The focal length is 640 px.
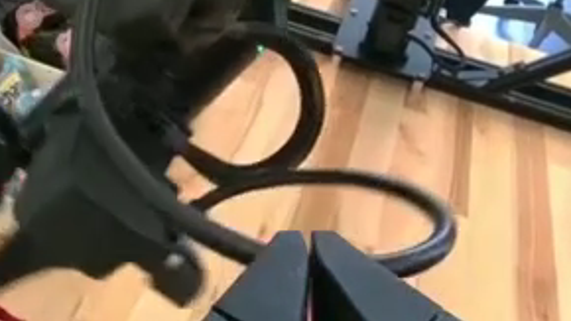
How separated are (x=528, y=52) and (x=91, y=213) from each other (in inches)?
32.56

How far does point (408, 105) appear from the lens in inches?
31.34

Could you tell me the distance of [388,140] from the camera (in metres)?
0.735

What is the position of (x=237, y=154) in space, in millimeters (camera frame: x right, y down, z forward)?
(-51, -6, 665)

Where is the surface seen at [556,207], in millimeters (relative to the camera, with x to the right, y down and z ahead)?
(294, 51, 713)

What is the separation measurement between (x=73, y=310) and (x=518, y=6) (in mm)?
2338

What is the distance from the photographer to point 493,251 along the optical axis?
25.32 inches

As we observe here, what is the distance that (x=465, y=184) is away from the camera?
0.708 m

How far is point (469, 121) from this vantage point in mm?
799

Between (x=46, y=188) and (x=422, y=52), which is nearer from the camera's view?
(x=46, y=188)

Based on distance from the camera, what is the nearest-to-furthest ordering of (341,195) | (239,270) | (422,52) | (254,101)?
(239,270) < (341,195) < (254,101) < (422,52)

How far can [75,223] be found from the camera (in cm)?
24.1

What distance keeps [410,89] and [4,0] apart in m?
0.489

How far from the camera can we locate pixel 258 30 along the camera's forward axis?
286mm

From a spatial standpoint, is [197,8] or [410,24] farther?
[410,24]

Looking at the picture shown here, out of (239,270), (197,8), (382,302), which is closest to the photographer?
(382,302)

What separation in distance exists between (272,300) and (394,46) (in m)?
0.765

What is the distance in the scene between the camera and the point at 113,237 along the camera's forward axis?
24.3cm

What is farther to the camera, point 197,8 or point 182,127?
point 182,127

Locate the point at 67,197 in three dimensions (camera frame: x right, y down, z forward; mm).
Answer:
(-81, 14, 233)

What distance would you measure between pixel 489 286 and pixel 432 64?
1.083 feet

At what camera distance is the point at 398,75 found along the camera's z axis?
0.816 m
